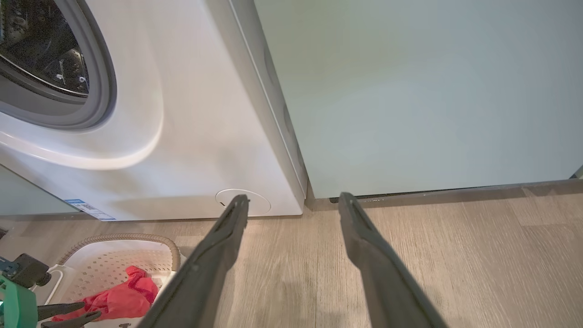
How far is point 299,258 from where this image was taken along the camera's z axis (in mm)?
444

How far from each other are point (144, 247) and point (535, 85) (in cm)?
61.0

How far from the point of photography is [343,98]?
24.8cm

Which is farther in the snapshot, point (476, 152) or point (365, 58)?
point (476, 152)

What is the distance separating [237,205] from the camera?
0.09m

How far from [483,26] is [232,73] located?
232 mm

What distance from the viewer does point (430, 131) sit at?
277 mm

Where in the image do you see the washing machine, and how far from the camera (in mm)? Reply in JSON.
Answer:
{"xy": [195, 136], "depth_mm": 307}

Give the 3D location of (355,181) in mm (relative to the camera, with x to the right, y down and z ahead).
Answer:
(108, 31, 370)

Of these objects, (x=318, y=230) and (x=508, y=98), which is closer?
(x=508, y=98)

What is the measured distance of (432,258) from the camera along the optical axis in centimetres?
38.8

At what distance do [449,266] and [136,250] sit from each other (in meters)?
0.58

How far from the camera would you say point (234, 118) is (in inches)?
10.84

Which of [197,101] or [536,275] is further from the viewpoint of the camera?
[536,275]

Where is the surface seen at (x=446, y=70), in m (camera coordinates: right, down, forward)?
(0.153, -0.092, 0.216)

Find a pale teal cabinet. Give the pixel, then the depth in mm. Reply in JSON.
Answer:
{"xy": [409, 90], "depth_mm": 235}

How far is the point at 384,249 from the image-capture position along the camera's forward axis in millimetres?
73

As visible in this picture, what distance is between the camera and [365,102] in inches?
9.84
